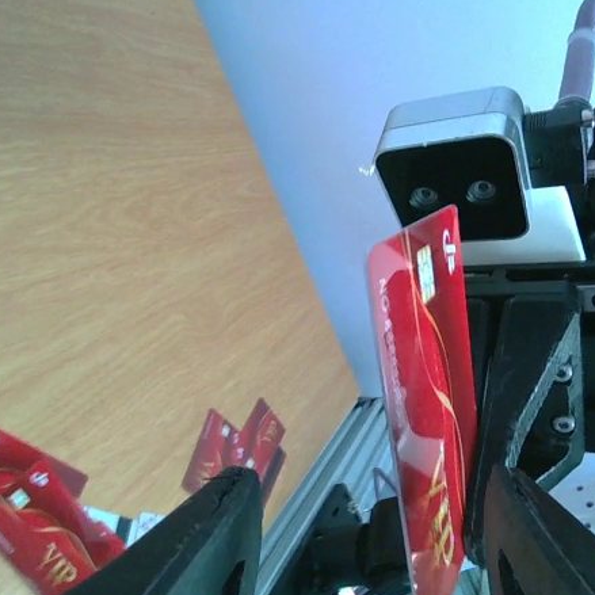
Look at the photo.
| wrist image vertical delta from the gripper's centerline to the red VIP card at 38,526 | Down 21cm |
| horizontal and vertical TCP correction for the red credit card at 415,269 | Right 1cm, then up 3cm |
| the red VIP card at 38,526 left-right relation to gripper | Left |
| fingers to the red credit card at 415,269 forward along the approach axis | 2cm |
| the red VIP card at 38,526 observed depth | 34cm |
